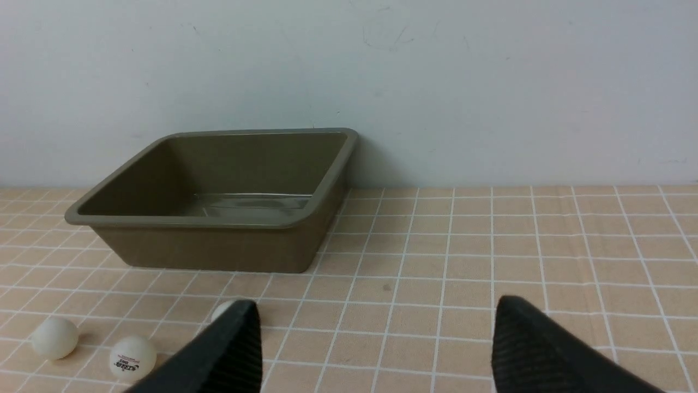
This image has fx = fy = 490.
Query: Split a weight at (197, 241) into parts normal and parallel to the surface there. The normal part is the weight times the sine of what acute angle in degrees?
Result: 15°
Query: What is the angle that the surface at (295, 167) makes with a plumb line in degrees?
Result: 7°
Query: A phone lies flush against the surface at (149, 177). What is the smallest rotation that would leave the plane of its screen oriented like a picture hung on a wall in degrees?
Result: 11°
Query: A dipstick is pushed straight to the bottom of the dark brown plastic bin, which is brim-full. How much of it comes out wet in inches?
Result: 4 inches
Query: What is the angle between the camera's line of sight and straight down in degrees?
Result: 60°
